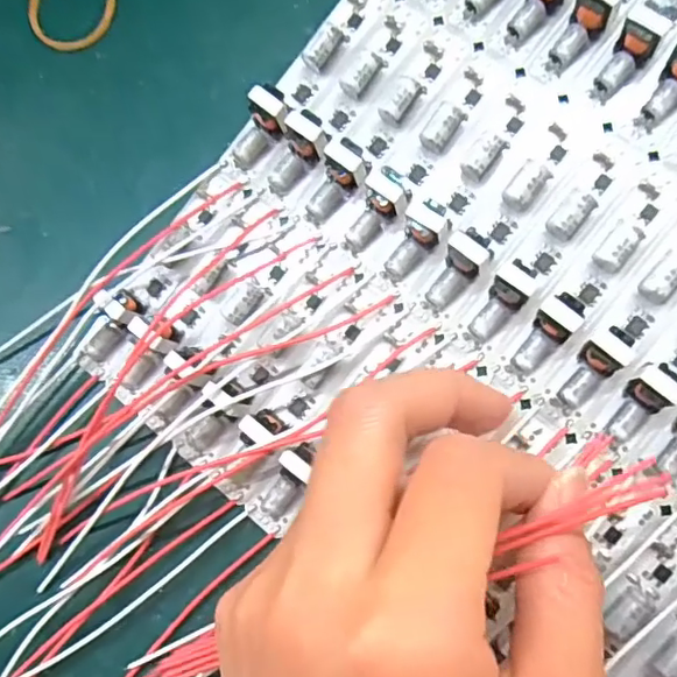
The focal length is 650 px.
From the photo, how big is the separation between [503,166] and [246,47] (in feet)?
0.30

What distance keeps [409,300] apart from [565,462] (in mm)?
63

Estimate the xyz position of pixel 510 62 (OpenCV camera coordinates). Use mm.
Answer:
(50, -80, 196)

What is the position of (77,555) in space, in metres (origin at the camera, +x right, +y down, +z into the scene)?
(-0.079, 0.066, 0.195)

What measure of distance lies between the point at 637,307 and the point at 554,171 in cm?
4.5

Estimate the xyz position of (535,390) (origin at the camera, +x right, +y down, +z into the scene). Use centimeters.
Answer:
(5.5, 1.5, 18.0)

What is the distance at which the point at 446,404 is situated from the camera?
149 mm

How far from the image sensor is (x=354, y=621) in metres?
0.11

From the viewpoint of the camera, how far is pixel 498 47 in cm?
19.7

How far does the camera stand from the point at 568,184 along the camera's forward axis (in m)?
0.19

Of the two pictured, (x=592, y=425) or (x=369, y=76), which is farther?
(x=369, y=76)

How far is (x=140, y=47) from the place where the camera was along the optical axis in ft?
0.71

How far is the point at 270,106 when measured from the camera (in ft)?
0.63

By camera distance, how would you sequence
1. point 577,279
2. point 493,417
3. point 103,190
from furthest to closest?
1. point 103,190
2. point 577,279
3. point 493,417

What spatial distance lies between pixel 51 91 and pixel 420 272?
0.447ft

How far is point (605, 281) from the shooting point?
0.594ft

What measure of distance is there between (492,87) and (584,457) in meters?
0.11

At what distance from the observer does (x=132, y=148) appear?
0.703 feet

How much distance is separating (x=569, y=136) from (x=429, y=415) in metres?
0.10

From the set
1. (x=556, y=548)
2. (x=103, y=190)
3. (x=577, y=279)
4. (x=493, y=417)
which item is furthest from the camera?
(x=103, y=190)

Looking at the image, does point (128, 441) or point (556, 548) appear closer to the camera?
point (556, 548)

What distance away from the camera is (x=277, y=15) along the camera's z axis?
213 mm
